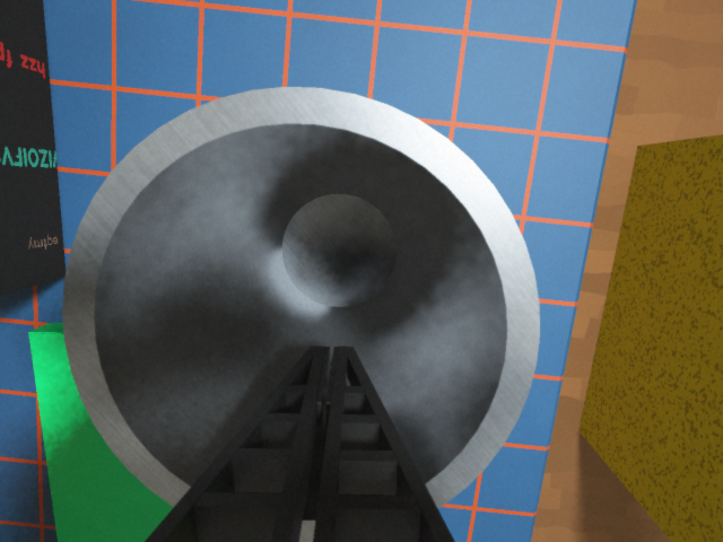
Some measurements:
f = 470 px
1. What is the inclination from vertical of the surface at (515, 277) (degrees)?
90°
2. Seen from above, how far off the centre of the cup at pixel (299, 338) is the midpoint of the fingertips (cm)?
1.7 cm
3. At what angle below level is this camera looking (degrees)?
79°
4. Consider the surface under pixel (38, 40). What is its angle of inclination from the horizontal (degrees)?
90°
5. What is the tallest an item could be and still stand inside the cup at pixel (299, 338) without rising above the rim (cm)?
9.3 cm
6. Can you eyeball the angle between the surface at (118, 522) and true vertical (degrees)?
90°
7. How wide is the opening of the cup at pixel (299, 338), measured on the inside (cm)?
6.5 cm
